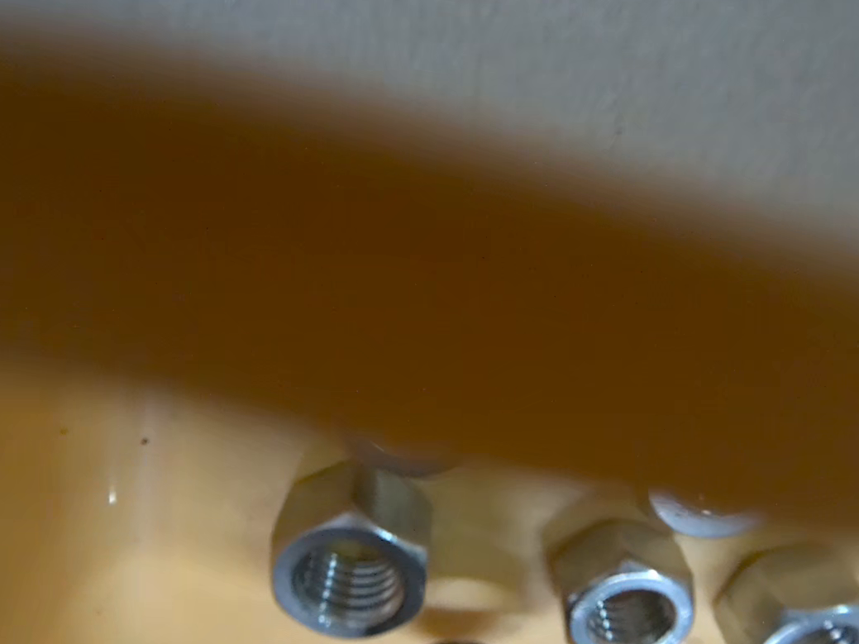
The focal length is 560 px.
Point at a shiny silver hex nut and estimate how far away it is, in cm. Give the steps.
Location: (624, 578)
Edges: (564, 608), (691, 574)
Size in the image = √((691 − 564)² + (608 − 574)²) = 131 px
Real size ≈ 2.1 cm
Depth = focal length × real size / size in the image = 560 × 2.1 / 131 = 9.0 cm
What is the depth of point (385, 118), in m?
0.065
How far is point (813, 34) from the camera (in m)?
0.062
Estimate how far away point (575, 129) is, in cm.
6.6
